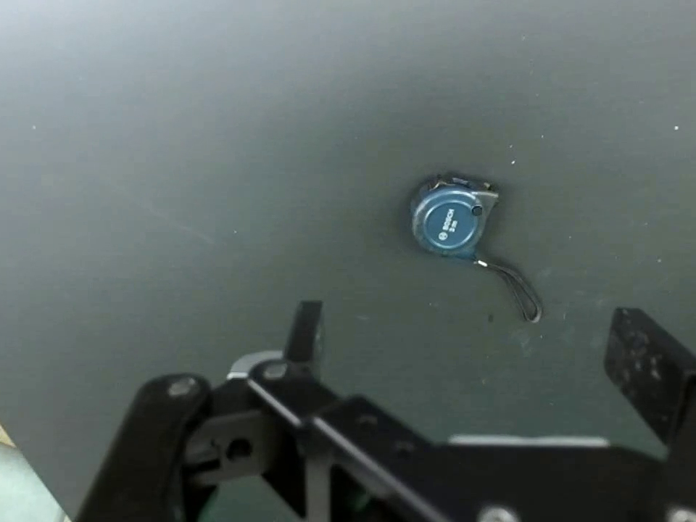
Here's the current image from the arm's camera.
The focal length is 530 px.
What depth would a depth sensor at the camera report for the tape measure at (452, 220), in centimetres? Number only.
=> 40.6
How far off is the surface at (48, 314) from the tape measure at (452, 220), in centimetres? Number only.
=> 39.0
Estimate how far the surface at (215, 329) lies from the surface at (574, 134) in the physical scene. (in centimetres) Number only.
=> 35.9
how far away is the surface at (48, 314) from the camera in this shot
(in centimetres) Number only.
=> 51.9
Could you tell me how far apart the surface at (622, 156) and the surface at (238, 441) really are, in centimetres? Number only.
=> 39.3
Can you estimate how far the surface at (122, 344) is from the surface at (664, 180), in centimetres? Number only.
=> 50.8
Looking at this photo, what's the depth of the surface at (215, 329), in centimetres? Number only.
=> 51.5
